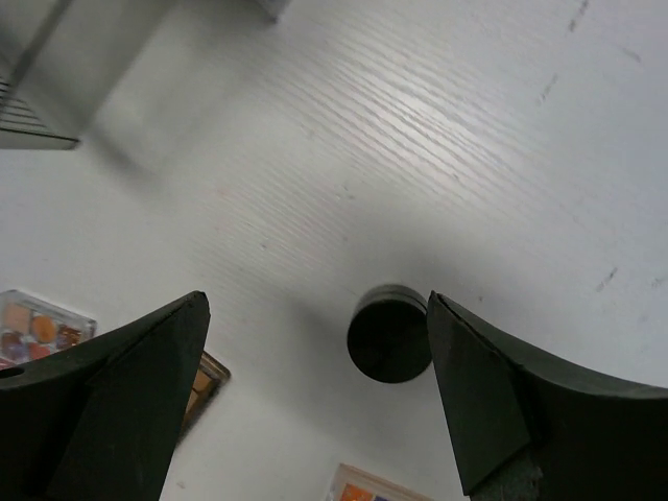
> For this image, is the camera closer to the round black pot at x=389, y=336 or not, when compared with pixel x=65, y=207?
yes
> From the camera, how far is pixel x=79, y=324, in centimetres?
The depth is 26.7 cm.
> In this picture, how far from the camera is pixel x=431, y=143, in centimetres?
Maybe 21.8 cm.
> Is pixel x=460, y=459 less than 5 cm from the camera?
no
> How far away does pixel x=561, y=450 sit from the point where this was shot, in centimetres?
6.3 cm from the camera.
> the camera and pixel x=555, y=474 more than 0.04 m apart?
yes
